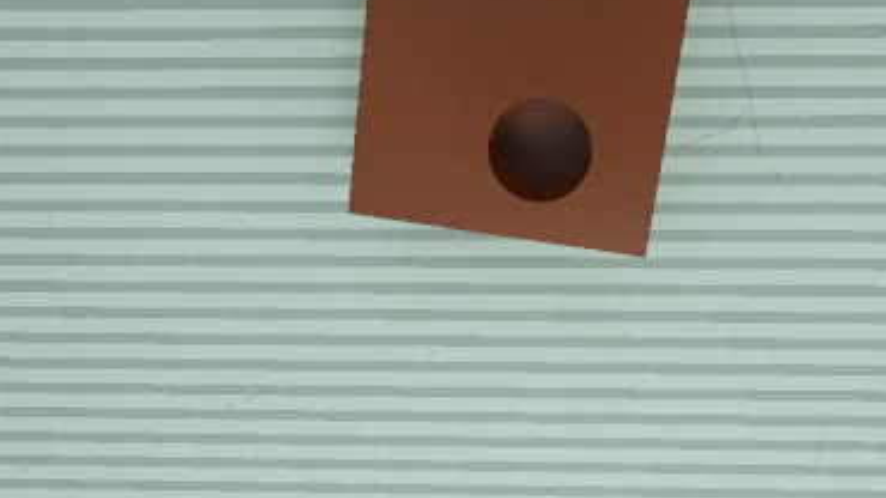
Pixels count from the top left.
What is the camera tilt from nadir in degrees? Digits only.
14

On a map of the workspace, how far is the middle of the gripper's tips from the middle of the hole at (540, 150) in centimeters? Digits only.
6.7

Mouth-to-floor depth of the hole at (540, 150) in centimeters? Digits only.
2.7

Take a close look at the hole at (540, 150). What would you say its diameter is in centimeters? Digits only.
2.7

